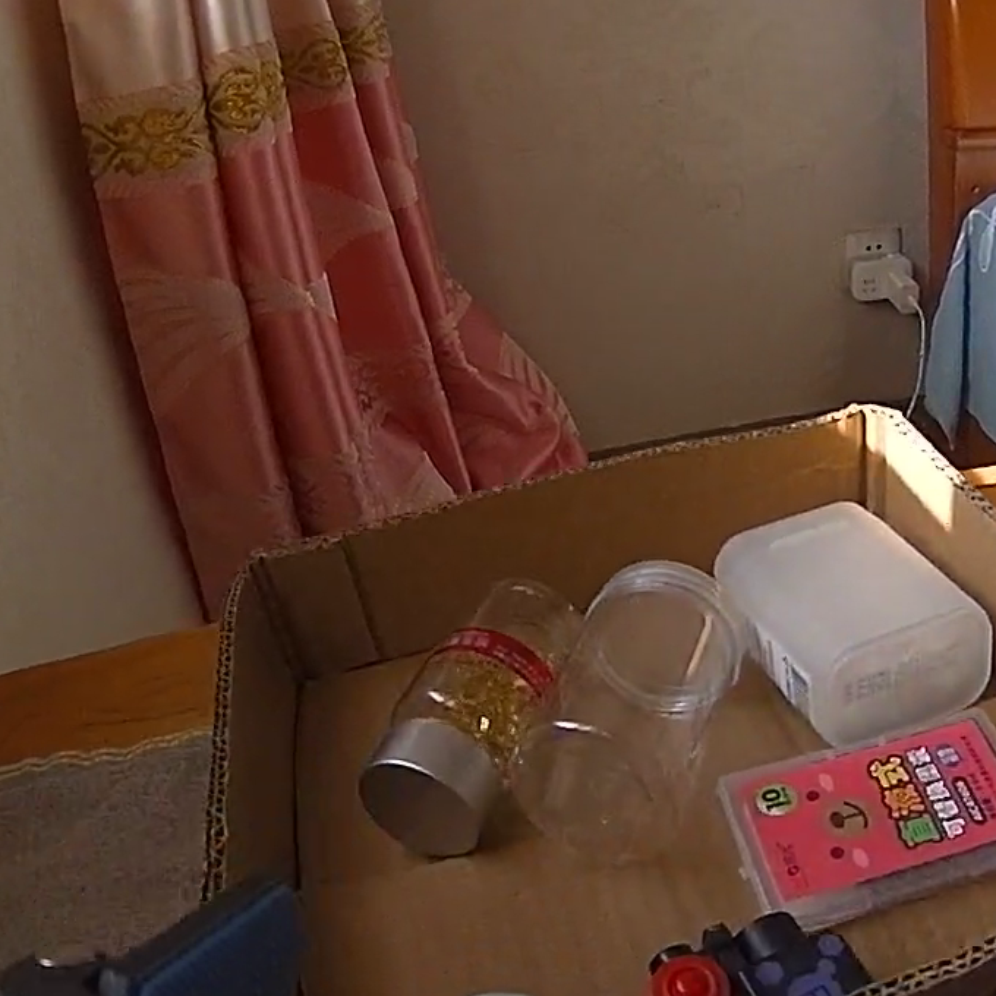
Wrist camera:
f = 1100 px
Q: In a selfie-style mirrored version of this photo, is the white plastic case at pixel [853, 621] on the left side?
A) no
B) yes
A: B
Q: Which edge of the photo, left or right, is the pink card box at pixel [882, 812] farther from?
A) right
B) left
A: B
